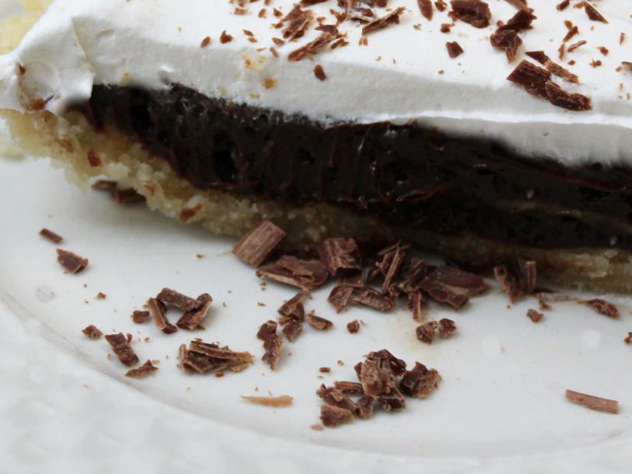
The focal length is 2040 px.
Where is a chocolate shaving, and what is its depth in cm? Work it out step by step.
Pixel: (546, 88)
Endpoints: (514, 70), (590, 108)
Size in pixels = sqrt((590 - 514)^2 + (108 - 70)^2) = 85 px
True size ≈ 1.5 cm
Depth = focal length * true size / size in pixels = 2040 * 1.5 / 85 = 36.0 cm
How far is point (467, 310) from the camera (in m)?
0.356
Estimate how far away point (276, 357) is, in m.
0.341
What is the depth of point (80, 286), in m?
0.352
